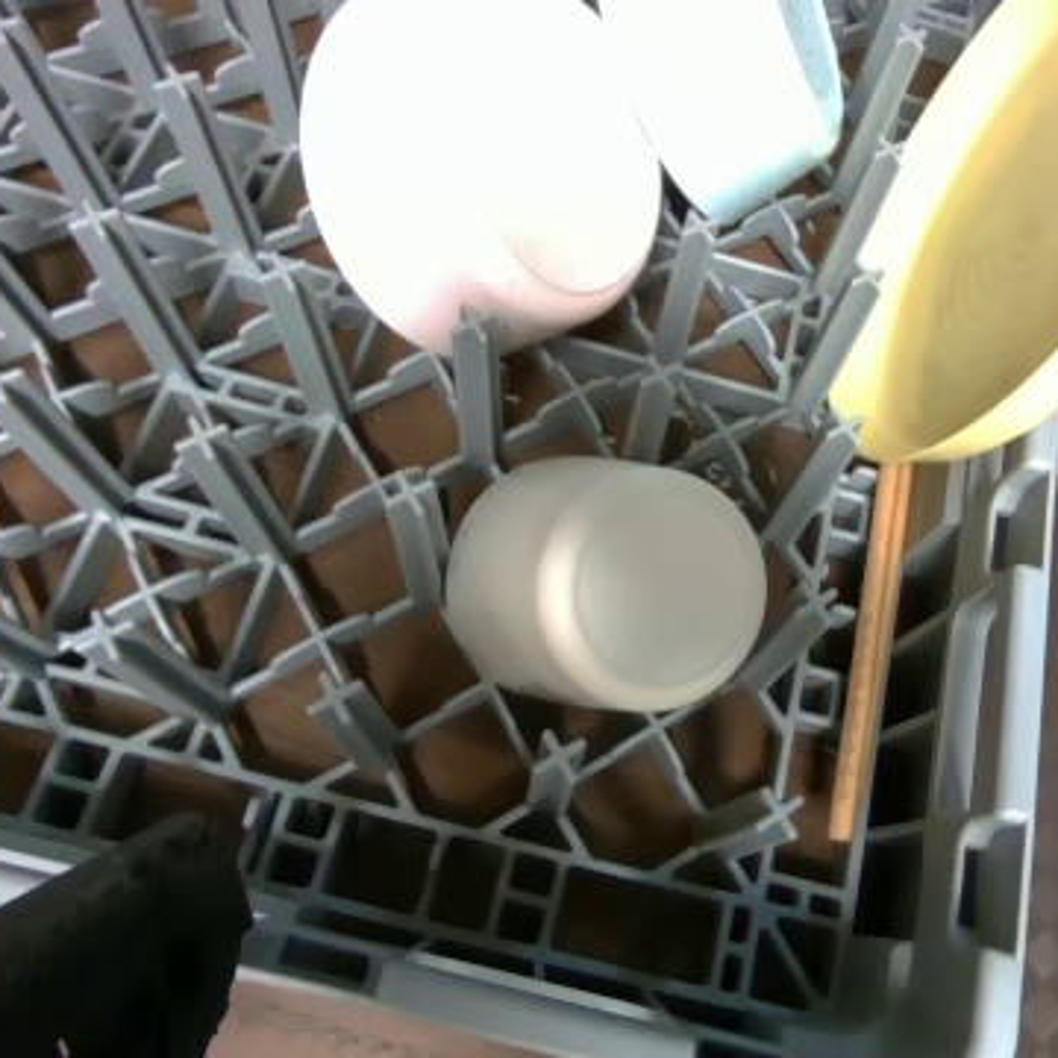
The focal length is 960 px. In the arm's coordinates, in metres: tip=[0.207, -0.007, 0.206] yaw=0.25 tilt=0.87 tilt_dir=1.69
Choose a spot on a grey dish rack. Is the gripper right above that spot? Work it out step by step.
Grey dish rack: at (113, 471)
Going straight down, the gripper lands at: (555, 913)
Offset right in the picture ≈ -0.142 m
Offset up in the picture ≈ 0.122 m
Picture right, in the arm's axes = (cos(yaw), sin(yaw)) = (cos(0.25), sin(0.25)) = (0.969, 0.247)
Picture up, in the arm's axes = (-sin(yaw), cos(yaw)) = (-0.247, 0.969)
Move = offset right × picture right + offset up × picture up = -0.142 × (0.969, 0.247) + 0.122 × (-0.247, 0.969) = (-0.168, 0.083) m
Target = tip + move = (0.207, -0.007) + (-0.168, 0.083) = (0.039, 0.076) m
Distance to move = √((-0.168)² + 0.083²) = 0.187 m
Lined up (within 0.02 m)? 0.187 ≥ 0.02, so no
